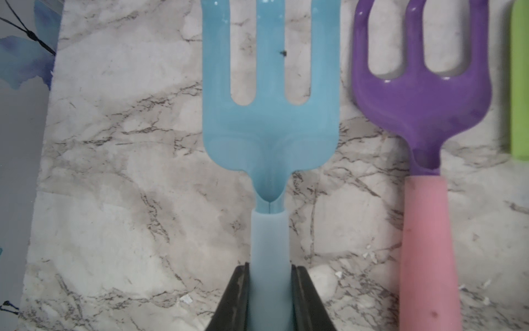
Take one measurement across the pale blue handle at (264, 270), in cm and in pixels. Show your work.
Actual size ≈ 1.8 cm
Edge pixels: (249, 270), (290, 270)
Apparent size = 290 − 249 = 41 px
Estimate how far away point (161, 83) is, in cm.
14.9
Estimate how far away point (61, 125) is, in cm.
16.7
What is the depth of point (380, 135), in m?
0.115
